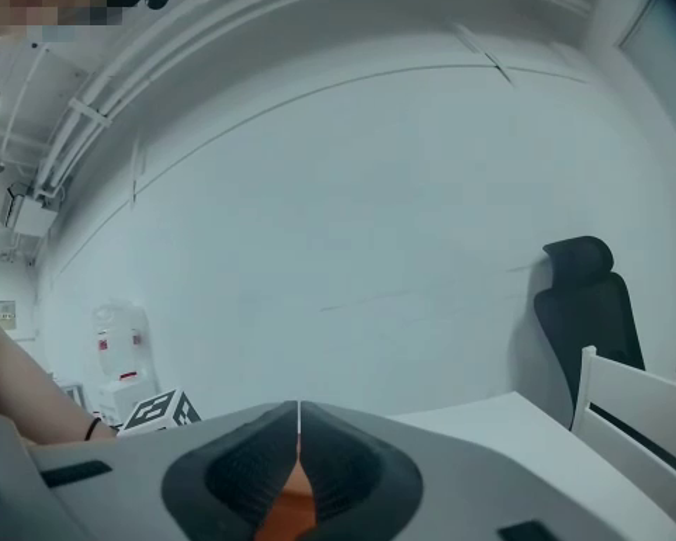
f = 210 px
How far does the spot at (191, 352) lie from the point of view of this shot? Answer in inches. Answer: About 33.8 inches from the camera.
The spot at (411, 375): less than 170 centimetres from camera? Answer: Yes.
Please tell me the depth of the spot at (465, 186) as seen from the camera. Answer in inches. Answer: Around 30.2 inches.
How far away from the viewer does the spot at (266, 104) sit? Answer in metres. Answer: 0.979 metres or so.
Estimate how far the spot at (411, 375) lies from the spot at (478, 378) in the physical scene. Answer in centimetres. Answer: 25.9 centimetres or so.
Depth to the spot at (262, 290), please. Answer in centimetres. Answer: It's roughly 83.5 centimetres from the lens.
